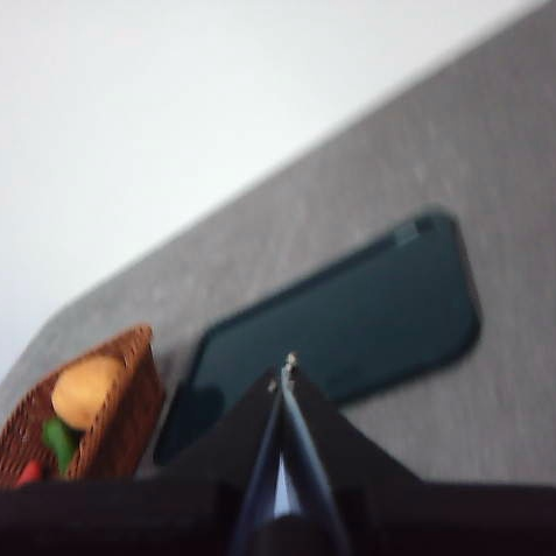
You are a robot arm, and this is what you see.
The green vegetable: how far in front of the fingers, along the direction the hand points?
Approx. 0.280 m.
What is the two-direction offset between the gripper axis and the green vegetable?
Jog 0.197 m to the left and 0.228 m down.
